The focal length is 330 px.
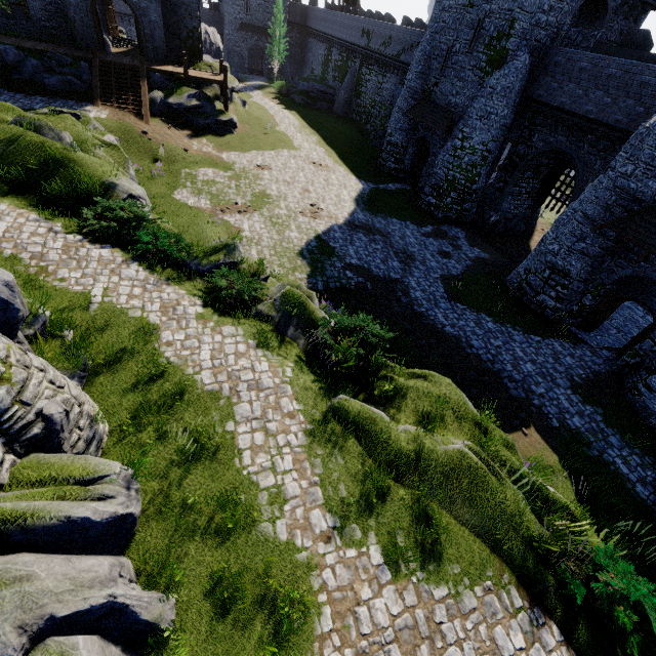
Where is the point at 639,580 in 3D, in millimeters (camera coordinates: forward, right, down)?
(6426, 6094, 4950)

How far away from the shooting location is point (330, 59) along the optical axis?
4991 cm

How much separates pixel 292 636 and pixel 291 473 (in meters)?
2.64

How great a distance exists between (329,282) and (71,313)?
10.5 meters

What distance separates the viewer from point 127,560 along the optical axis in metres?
5.39

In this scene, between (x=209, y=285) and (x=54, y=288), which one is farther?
(x=209, y=285)

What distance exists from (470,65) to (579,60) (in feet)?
21.2

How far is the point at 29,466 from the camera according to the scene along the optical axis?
16.0 feet

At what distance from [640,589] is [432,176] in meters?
26.3

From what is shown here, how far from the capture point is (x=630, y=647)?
655 cm

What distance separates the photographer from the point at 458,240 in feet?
77.6

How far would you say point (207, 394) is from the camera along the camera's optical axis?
820cm

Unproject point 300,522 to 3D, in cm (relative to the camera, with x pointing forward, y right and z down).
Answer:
(661, -55, 391)

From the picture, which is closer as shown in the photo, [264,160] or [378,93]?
[264,160]

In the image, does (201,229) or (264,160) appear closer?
(201,229)

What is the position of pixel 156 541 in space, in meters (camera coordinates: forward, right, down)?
(5.84, -3.06, 3.81)

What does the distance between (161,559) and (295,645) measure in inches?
104

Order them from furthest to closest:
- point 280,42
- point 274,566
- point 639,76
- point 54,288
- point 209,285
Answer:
1. point 280,42
2. point 639,76
3. point 209,285
4. point 54,288
5. point 274,566

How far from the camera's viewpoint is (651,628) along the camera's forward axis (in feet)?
22.1

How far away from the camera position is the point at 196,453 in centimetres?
715

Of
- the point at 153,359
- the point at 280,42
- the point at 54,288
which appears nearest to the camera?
the point at 153,359

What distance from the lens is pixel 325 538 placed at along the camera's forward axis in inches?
255

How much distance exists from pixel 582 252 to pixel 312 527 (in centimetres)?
1811
